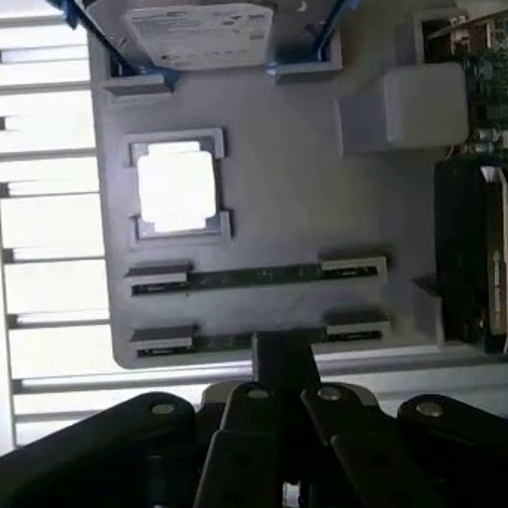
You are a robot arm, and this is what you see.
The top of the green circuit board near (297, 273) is 2.9 centimetres above the table.
